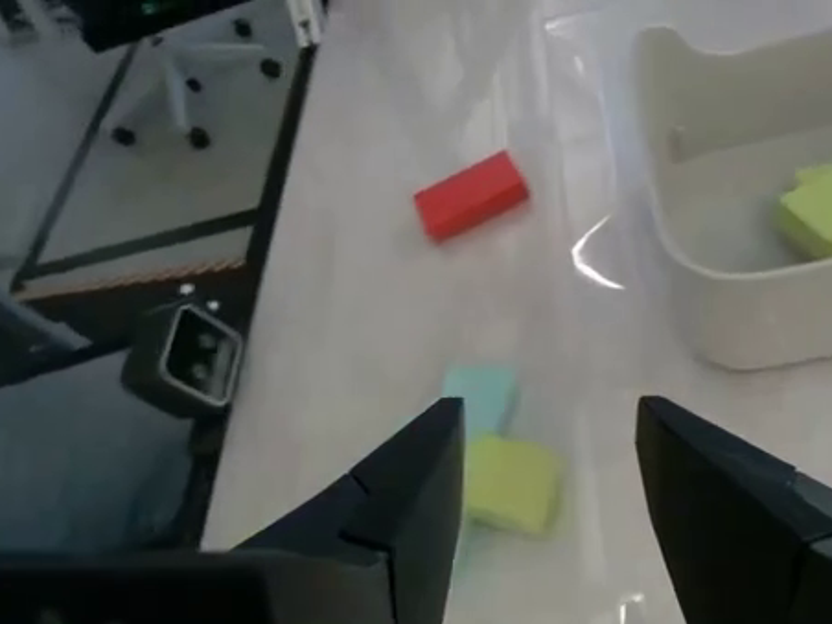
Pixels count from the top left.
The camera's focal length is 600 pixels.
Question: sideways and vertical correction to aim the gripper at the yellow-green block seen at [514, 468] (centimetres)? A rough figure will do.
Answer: 1 left; 8 down

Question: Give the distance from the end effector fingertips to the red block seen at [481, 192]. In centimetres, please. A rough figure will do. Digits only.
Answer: 24

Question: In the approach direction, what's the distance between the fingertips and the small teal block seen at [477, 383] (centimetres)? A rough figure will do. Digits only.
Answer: 14

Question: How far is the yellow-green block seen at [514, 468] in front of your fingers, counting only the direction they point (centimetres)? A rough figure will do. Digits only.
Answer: 10

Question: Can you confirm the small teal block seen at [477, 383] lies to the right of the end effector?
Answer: no

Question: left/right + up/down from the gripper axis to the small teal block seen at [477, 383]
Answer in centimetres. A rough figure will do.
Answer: 2 left; 6 down

